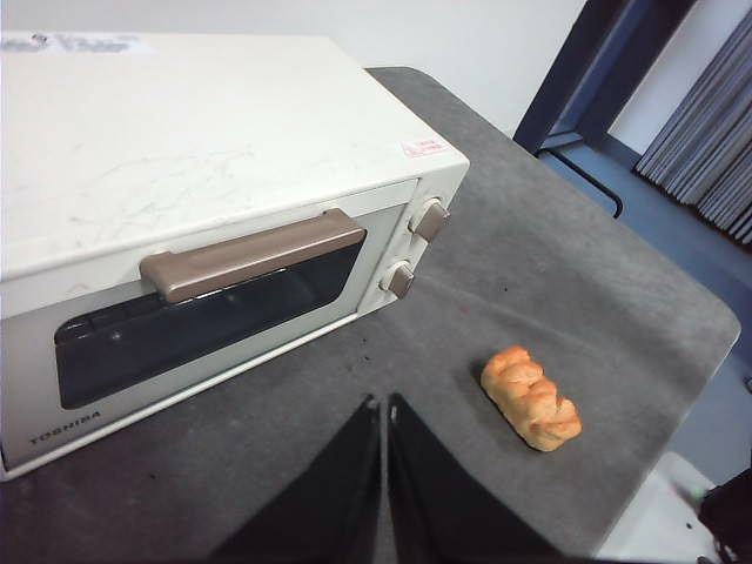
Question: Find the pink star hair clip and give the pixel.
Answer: No pink star hair clip visible

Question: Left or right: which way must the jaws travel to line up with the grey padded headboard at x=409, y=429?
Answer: Grey padded headboard not visible

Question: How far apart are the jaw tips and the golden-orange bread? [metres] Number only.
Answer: 0.415

